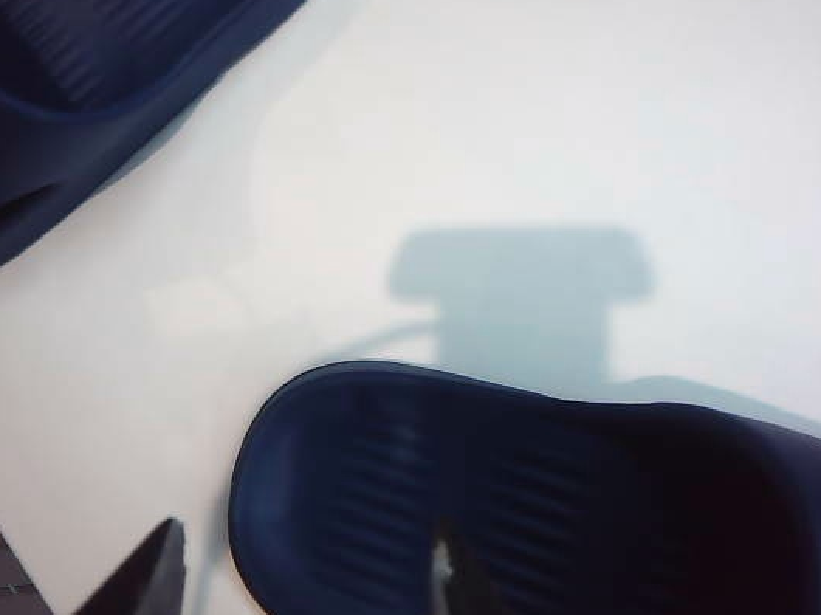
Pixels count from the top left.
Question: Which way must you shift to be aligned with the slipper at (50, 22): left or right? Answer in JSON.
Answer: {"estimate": "left"}

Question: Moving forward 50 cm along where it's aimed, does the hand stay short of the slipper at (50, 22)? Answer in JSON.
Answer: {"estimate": false}

